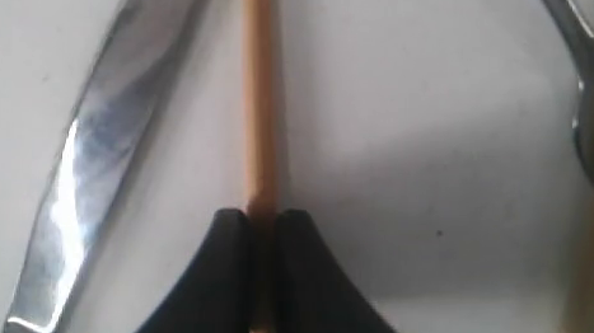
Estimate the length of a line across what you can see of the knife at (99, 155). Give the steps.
Real size: about 1.5 cm
Edges: (65, 141), (128, 168)
Apparent size = sqrt((128 - 65)^2 + (168 - 141)^2) = 69 px
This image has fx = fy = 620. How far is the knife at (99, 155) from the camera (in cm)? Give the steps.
Distance = focal length * real size / apparent size = 620 * 1.5 / 69 = 13.5 cm
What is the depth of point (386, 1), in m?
0.121
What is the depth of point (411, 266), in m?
0.120
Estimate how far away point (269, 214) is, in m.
0.120
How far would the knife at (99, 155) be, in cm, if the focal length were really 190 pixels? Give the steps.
Distance = focal length * real size / apparent size = 190 * 1.5 / 69 = 4.1 cm
